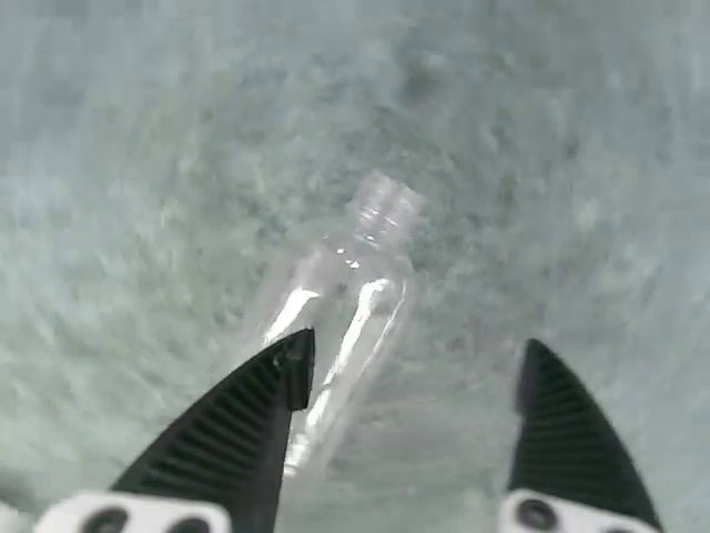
**How far would I have to move to get from point (274, 160) to the uncapped bottle at (338, 322) in a straight line in cm?**
5.6 centimetres

**How far would I have to move to get from point (544, 87) to point (269, 364) in a straight line in cm?**
10.9 centimetres

**How far would I have to move to get from point (627, 248) to point (499, 383) in a straight line in cm?**
6.0 centimetres

